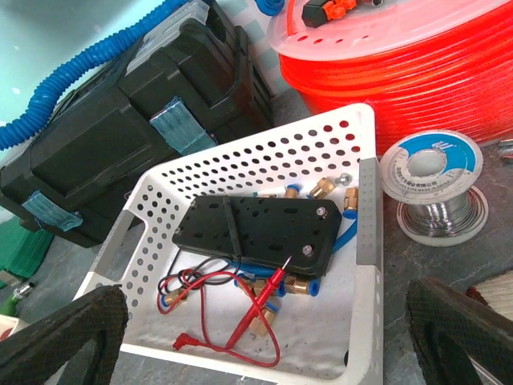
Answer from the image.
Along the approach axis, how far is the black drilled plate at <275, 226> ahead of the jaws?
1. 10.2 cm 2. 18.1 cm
2.
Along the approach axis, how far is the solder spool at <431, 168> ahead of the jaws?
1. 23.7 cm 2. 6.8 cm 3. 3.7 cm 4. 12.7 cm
4.
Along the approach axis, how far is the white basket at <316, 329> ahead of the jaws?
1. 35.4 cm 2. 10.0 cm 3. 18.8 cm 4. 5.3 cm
2.
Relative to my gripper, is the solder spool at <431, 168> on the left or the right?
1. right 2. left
1.
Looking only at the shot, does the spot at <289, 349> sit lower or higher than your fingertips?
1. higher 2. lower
2.
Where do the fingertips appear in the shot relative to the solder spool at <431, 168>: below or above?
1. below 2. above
1.
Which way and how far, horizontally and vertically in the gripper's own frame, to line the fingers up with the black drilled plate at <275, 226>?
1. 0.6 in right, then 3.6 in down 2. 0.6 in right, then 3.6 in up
1.
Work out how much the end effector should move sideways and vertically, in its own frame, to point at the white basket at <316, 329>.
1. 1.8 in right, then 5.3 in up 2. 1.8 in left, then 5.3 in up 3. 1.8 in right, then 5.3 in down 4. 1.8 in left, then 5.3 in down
3.
